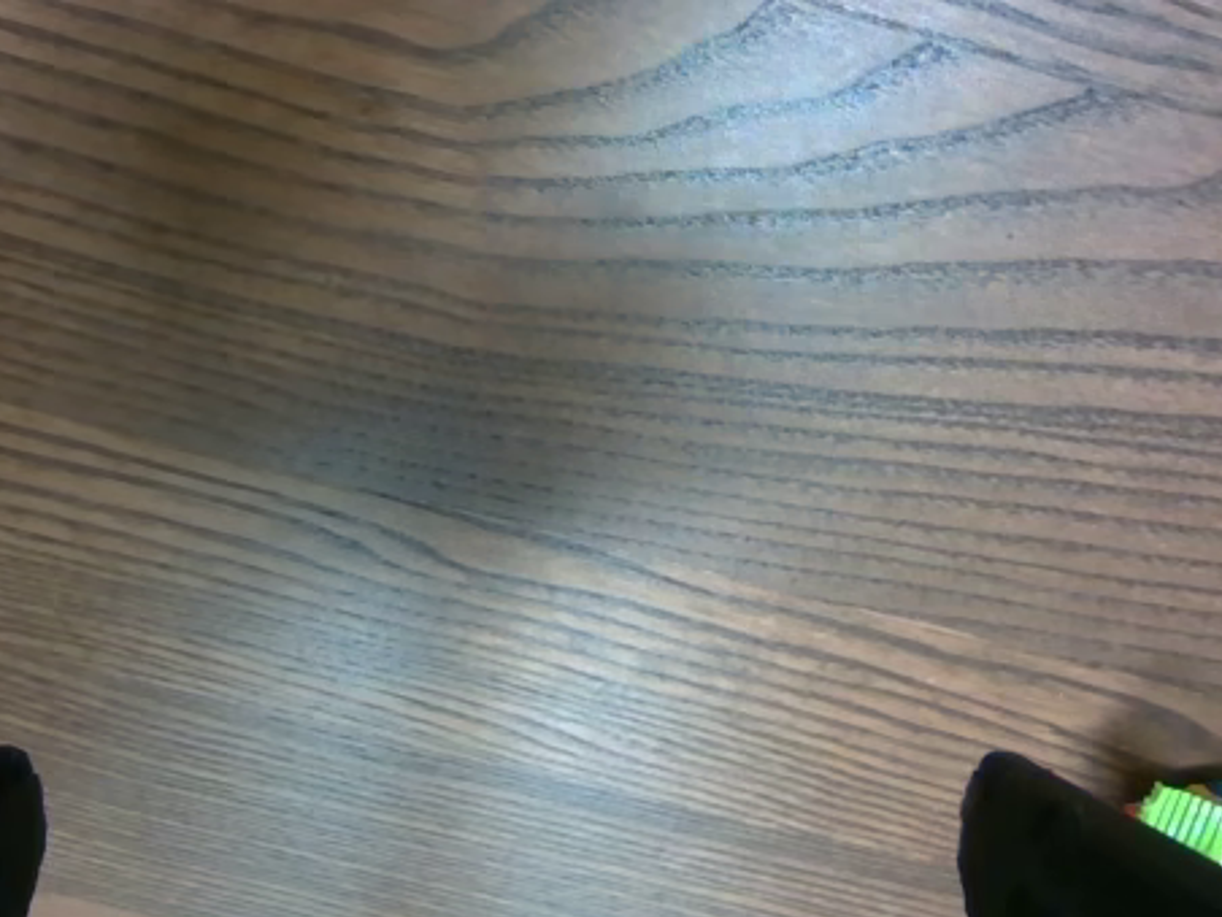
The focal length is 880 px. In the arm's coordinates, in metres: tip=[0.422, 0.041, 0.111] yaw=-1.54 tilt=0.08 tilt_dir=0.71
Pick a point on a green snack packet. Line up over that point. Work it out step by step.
Green snack packet: pixel (1180, 812)
Spot straight below the gripper: (514, 437)
Gap right in the picture ≈ 0.173 m
Gap up in the picture ≈ -0.092 m
Picture right, in the arm's axes = (cos(yaw), sin(yaw)) = (cos(-1.54), sin(-1.54)) = (0.031, -1.000)
Picture up, in the arm's axes = (-sin(yaw), cos(yaw)) = (1.000, 0.031)
Move = gap right × picture right + gap up × picture up = 0.173 × (0.031, -1.000) + (-0.092) × (1.000, 0.031) = (-0.087, -0.176) m
New position = tip + move = (0.422, 0.041) + (-0.087, -0.176) = (0.335, -0.135) m
Length of the move = √((-0.087)² + (-0.176)²) = 0.196 m
Already lined up (within 0.02 m)? 0.196 ≥ 0.02, so no
